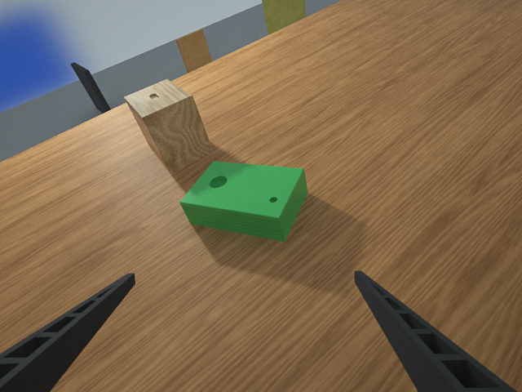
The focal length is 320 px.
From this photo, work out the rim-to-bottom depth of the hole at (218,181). approximately 0.5 centimetres
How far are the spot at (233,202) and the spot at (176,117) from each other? approximately 13.9 centimetres
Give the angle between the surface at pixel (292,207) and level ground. approximately 90°
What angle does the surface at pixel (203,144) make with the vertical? approximately 0°
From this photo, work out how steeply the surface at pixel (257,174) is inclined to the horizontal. approximately 0°
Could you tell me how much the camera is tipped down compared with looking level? approximately 40°
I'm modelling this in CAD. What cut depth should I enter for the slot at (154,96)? approximately 0.3 centimetres
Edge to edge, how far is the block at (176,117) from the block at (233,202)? approximately 6.3 centimetres
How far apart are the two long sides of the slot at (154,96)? approximately 0.8 centimetres
